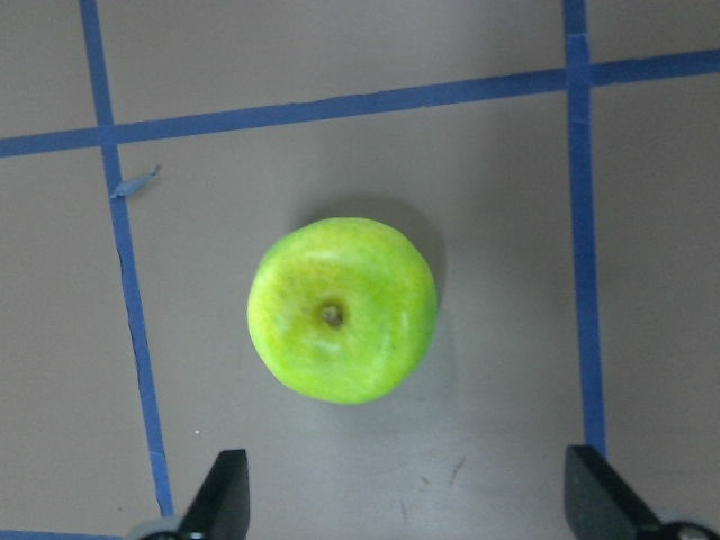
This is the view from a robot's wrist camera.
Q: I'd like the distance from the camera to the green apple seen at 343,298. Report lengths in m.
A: approximately 0.204 metres
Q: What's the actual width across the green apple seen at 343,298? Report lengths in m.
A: approximately 0.076 metres
